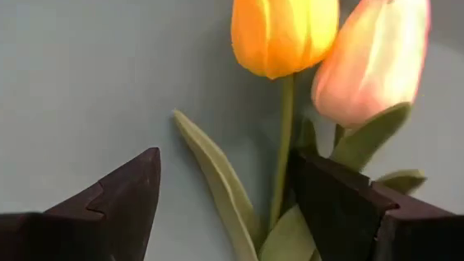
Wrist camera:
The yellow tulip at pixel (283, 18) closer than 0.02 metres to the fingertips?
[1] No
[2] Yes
1
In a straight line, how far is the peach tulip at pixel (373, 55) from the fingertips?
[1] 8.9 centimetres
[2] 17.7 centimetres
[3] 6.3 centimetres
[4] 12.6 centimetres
3
